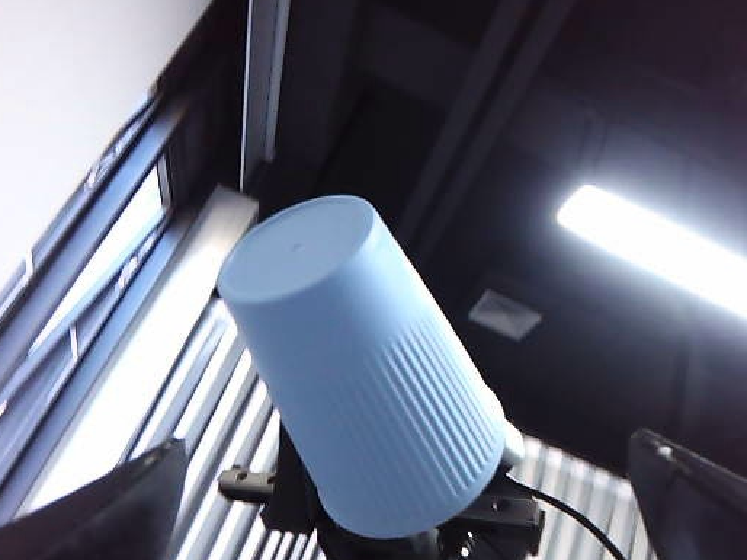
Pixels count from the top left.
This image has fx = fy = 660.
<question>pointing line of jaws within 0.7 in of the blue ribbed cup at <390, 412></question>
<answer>no</answer>
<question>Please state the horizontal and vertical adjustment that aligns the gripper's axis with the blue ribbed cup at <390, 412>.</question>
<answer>6 mm left, 34 mm down</answer>
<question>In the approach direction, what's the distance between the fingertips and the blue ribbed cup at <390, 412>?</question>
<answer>81 mm</answer>
